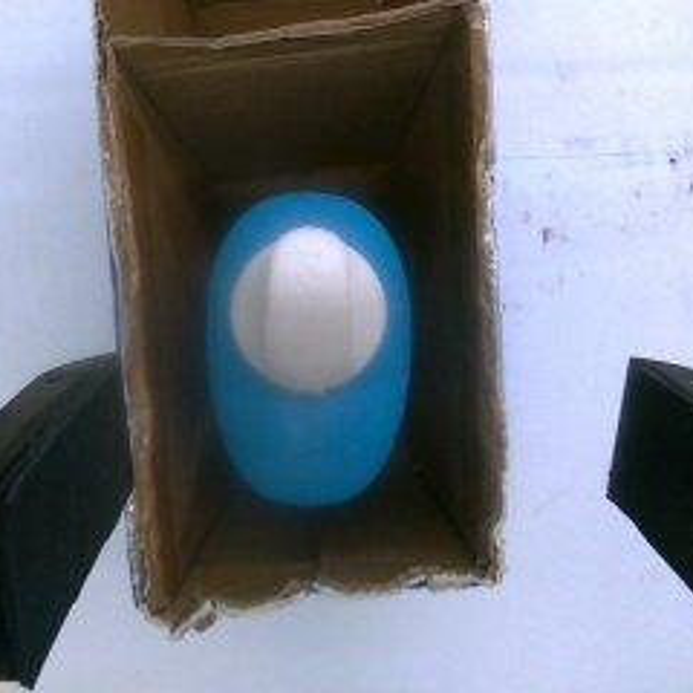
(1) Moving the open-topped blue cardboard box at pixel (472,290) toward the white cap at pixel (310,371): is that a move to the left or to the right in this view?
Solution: left
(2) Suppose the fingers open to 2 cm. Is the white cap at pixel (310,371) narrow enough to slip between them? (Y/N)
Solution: N
